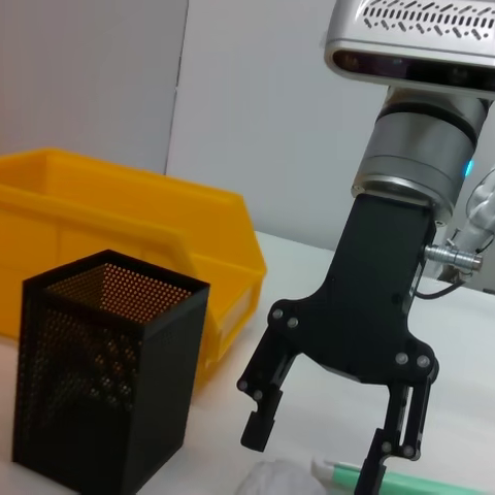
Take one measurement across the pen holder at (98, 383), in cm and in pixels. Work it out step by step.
True size ~ 10.0 cm
Edges: (18, 359), (191, 389)
Size in pixels = sqrt((191 - 18)**2 + (389 - 359)**2) = 176 px
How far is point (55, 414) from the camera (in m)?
0.33
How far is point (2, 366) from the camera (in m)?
0.44
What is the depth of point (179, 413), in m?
0.37
